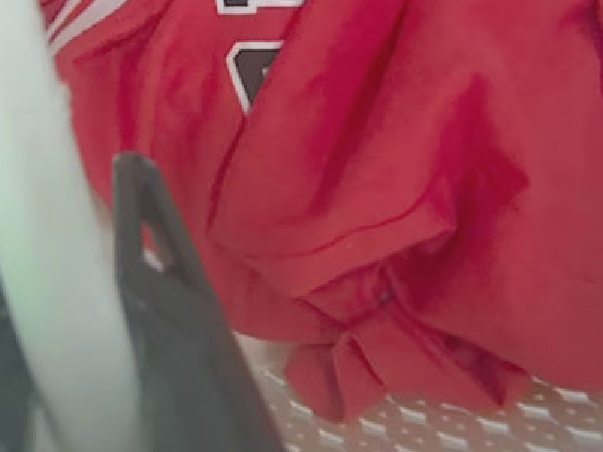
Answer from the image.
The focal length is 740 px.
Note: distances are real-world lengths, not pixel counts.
dist the point at (572, 23) to the point at (326, 174) - 82 mm
depth reading for the point at (326, 255) - 189 mm
the point at (572, 23) depth - 219 mm
the point at (509, 288) camera distance - 198 mm
distance from camera to the point at (326, 174) - 198 mm
the point at (326, 255) ↔ the point at (519, 186) distance - 48 mm
the point at (519, 443) distance from lens - 211 mm
the point at (519, 186) depth from viewpoint - 194 mm
